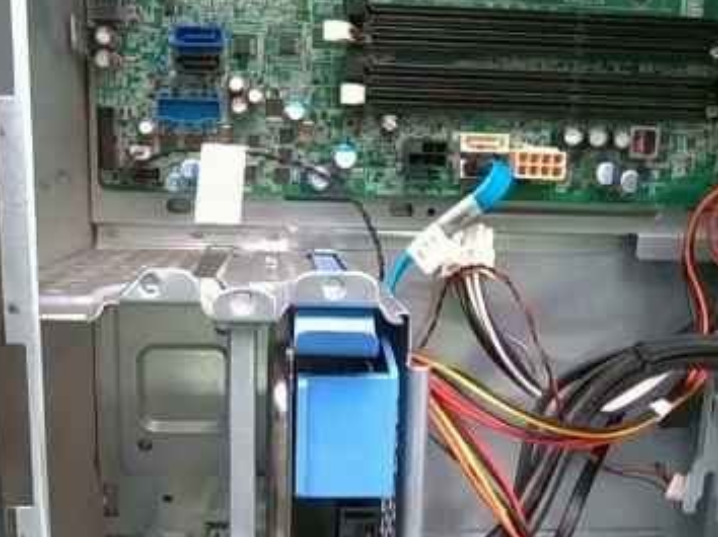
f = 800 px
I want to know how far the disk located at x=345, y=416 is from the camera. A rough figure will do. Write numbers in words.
one hundred sixty-five millimetres
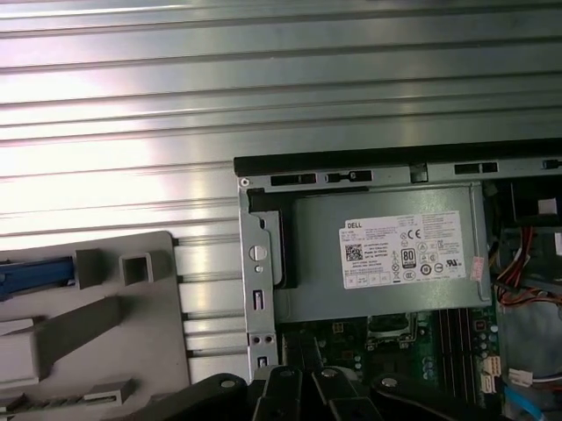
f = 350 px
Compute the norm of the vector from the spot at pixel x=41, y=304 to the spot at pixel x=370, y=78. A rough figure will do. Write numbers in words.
four hundred twenty-seven millimetres
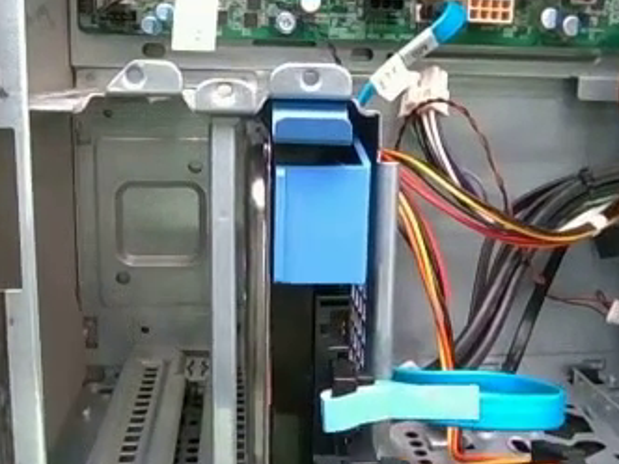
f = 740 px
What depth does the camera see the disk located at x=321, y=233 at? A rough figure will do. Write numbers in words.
one hundred sixty-three millimetres
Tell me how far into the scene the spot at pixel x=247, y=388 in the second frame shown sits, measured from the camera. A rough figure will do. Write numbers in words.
one hundred eight millimetres
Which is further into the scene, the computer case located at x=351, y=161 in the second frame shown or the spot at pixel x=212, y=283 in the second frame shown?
the spot at pixel x=212, y=283 in the second frame shown
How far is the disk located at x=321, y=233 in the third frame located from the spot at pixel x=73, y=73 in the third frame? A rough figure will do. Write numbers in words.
one hundred seventy-two millimetres
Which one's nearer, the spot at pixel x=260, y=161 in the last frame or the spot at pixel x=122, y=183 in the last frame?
the spot at pixel x=260, y=161 in the last frame
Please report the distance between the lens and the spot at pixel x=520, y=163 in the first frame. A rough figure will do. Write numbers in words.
two hundred ninety-four millimetres
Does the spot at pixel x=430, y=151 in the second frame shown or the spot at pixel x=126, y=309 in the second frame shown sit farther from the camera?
the spot at pixel x=126, y=309 in the second frame shown
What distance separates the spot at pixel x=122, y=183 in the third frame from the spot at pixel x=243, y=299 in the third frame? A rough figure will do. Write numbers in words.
one hundred fifty-five millimetres
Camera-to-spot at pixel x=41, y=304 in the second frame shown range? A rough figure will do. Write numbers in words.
three hundred fifty-eight millimetres
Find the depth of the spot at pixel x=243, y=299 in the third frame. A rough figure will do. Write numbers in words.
one hundred seventy-three millimetres
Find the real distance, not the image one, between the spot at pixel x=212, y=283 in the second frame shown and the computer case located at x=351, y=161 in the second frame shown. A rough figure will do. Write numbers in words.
two hundred twenty-five millimetres
